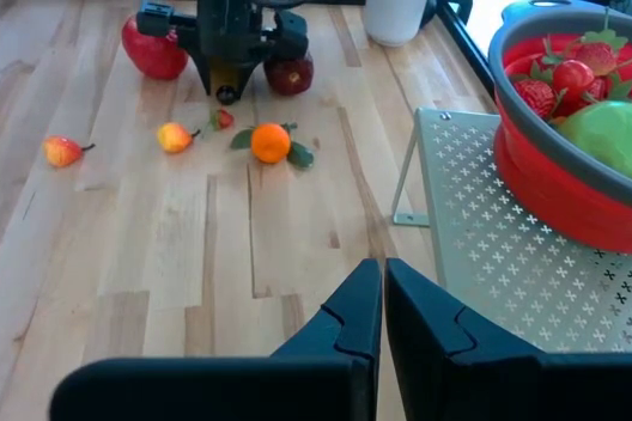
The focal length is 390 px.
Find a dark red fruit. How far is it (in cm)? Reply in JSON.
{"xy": [532, 89], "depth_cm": 24.9}
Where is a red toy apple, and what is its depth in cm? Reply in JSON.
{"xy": [159, 59], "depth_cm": 48.6}
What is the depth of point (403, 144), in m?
0.495
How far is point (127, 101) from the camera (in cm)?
48.4
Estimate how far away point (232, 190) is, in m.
0.418
